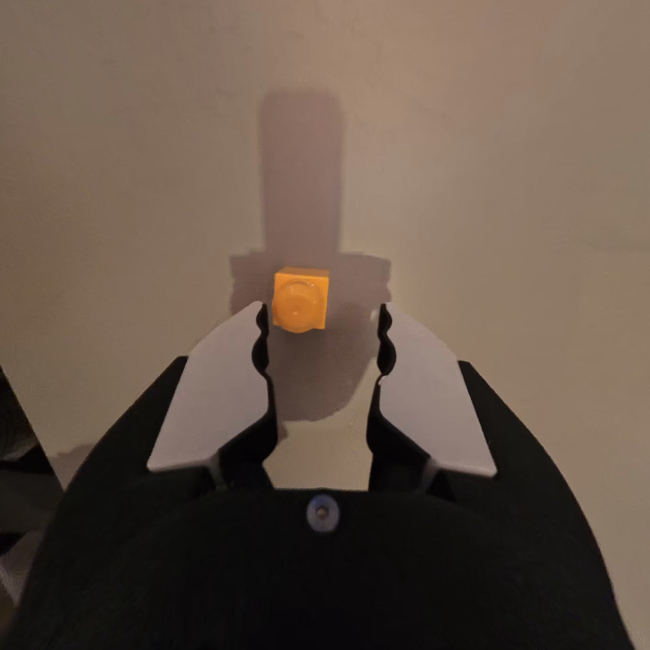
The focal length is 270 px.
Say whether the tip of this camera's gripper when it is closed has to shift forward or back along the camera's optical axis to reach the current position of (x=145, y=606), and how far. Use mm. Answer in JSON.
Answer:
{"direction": "back", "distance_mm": 105}

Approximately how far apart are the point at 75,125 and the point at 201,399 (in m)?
0.21

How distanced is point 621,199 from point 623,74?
0.224 feet

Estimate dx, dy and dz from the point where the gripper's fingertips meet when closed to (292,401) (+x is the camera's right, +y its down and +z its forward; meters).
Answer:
(-0.026, 0.072, 0.079)

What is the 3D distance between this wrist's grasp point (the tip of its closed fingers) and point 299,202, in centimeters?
8.1

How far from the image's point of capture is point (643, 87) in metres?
0.16

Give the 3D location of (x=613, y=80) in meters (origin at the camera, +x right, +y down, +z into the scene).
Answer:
(0.164, -0.139, 0.155)

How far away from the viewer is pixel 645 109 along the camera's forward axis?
0.16 meters

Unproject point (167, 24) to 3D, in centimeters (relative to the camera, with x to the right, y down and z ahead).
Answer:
(-8.7, -16.7, 15.1)

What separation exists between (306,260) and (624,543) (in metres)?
0.40

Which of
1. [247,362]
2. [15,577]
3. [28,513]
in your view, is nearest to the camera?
[247,362]

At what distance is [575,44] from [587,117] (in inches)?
1.49

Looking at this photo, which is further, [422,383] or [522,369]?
[522,369]

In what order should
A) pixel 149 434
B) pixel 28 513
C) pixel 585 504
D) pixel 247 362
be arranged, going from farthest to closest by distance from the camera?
pixel 28 513 > pixel 585 504 > pixel 247 362 > pixel 149 434

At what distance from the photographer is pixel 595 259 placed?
0.18 metres

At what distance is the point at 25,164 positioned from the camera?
0.570ft

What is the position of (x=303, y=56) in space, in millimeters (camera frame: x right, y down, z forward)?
(-12, -152, 155)

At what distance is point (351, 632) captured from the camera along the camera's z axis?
37mm

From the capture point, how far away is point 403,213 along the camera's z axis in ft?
0.59

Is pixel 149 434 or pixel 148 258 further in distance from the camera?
pixel 148 258

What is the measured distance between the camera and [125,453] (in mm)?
62

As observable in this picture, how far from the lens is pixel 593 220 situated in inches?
7.00

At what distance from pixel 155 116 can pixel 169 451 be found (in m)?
0.20

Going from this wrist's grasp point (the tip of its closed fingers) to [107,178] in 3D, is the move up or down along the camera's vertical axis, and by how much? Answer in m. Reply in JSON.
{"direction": "up", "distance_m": 0.085}

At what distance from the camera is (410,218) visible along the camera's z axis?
180 millimetres

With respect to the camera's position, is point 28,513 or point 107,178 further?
point 28,513

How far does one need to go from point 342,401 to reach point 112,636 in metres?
0.19
